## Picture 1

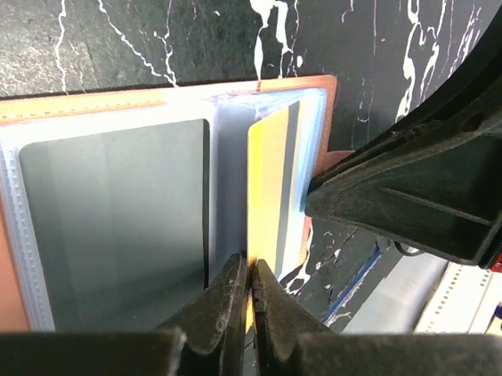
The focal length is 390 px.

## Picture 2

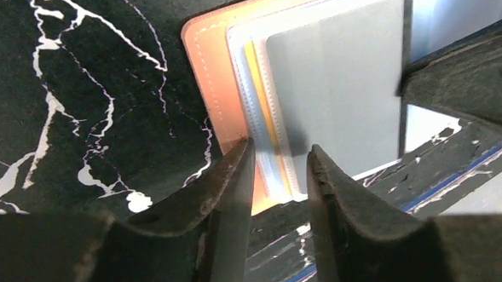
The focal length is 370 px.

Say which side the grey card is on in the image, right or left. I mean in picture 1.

Left

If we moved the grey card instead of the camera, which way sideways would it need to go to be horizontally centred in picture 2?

Left

